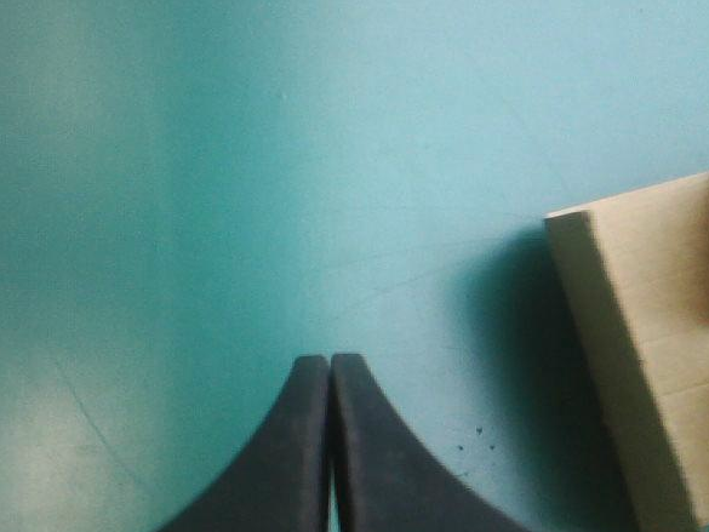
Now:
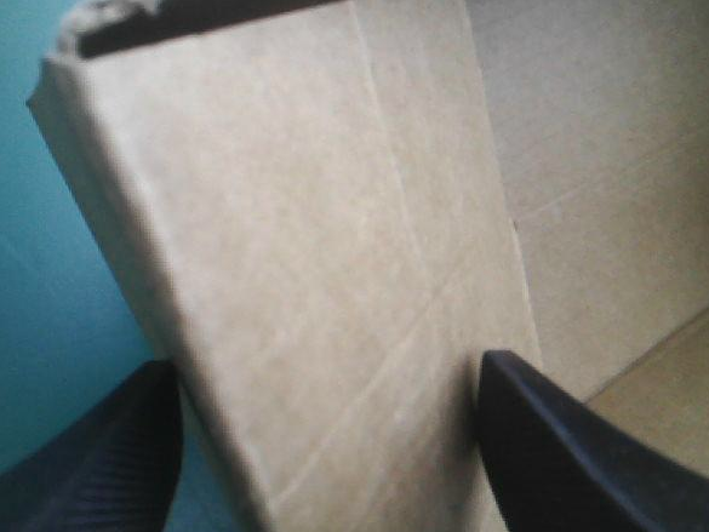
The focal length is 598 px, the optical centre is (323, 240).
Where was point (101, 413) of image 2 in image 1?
on the gripper
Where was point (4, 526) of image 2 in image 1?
on the gripper
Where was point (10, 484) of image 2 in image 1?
on the gripper
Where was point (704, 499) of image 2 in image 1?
on the gripper
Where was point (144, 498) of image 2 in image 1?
on the gripper
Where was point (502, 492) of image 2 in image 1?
on the gripper
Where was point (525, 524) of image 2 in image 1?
on the gripper
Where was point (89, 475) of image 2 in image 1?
on the gripper
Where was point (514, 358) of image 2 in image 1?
on the gripper
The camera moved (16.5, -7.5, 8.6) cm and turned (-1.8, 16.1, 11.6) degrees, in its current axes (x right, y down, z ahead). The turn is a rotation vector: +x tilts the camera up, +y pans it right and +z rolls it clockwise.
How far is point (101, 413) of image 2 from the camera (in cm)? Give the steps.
Same point in image 1: it moves with the camera, so can't triangulate
Depth by eye ~ 9.4 cm
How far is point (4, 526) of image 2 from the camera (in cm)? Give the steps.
Same point in image 1: it moves with the camera, so can't triangulate
Depth by eye ~ 6.6 cm
